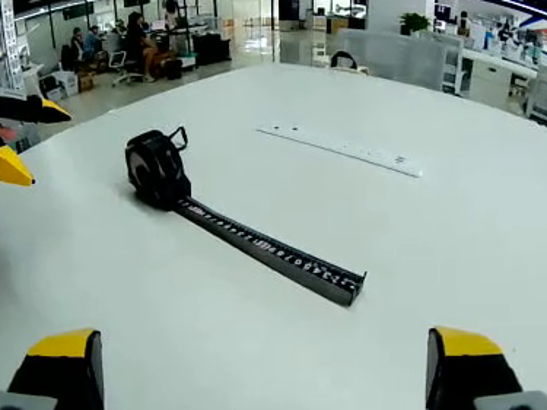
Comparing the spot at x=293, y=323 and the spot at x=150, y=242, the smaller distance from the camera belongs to the spot at x=293, y=323.
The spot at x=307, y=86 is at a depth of eight hundred ten millimetres.
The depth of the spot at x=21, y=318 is two hundred twelve millimetres.
